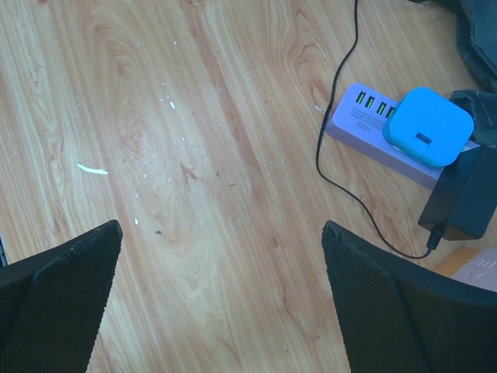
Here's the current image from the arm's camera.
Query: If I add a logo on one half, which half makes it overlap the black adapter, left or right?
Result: right
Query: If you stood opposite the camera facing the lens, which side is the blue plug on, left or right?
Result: left
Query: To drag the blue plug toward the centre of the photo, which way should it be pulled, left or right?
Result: left
